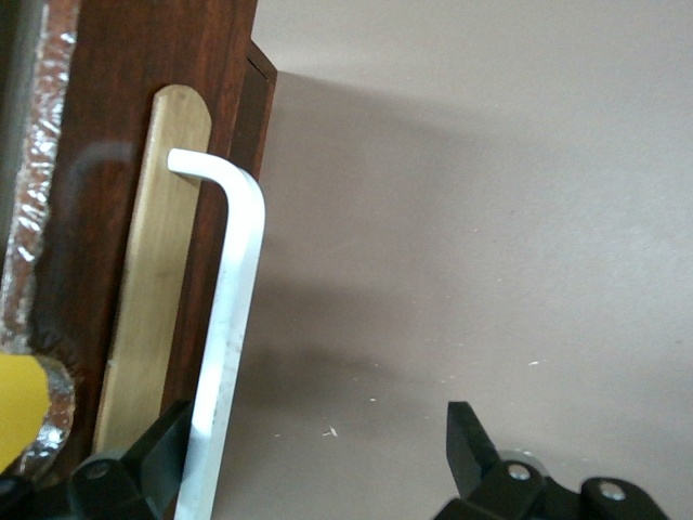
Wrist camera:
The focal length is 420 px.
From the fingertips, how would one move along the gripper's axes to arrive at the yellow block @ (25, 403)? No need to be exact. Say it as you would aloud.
eight centimetres to the left, three centimetres up and five centimetres back
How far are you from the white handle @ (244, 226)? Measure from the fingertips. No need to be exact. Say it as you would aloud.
nine centimetres
